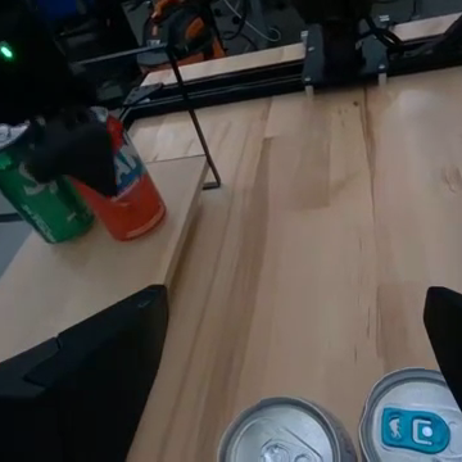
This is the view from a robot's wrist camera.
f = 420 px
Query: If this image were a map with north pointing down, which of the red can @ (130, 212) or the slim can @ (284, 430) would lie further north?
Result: The slim can
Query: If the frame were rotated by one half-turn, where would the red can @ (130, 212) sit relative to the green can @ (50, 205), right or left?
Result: Left
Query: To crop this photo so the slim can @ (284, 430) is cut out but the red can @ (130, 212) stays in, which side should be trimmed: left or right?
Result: Right
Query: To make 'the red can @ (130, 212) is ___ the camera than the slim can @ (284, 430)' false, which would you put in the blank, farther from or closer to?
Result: Closer to
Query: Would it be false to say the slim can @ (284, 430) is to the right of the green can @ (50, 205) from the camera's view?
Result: No
